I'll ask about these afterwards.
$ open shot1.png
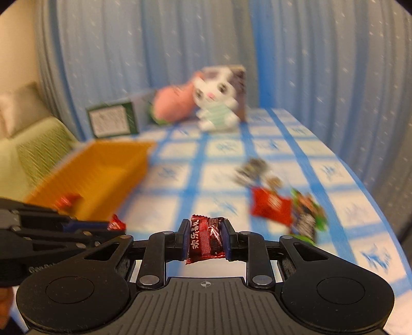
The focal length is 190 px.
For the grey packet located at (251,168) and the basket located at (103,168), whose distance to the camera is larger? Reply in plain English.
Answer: The basket sits farther back.
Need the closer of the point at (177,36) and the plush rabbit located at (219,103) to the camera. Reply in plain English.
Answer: The plush rabbit located at (219,103) is nearer.
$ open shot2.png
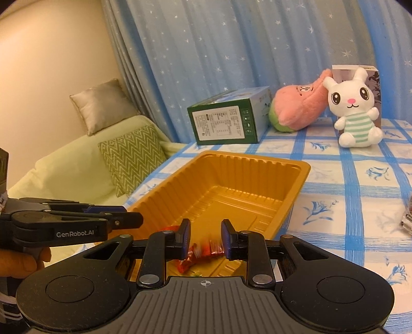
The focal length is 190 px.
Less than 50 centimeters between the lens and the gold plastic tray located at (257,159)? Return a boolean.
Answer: True
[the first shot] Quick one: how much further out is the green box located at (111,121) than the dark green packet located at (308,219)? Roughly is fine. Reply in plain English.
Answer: Around 36 centimeters deeper.
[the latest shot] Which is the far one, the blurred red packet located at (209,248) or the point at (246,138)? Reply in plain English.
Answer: The point at (246,138) is farther.
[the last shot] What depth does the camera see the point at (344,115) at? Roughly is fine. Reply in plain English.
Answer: Depth: 34 centimeters.
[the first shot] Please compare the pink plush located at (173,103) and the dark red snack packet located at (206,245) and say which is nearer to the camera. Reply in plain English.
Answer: The dark red snack packet is nearer the lens.
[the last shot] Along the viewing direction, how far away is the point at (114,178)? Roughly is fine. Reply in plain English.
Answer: The depth is 117 centimeters.
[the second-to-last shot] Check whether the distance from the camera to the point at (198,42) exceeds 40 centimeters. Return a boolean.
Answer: True
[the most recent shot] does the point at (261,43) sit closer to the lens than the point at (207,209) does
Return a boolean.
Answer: False
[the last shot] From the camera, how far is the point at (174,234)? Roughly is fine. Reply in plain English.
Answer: 10 centimeters, roughly.
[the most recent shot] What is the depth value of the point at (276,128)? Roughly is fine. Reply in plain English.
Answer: Around 53 centimeters.
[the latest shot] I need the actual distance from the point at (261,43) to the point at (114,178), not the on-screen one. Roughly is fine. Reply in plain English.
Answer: They're about 114 centimeters apart.
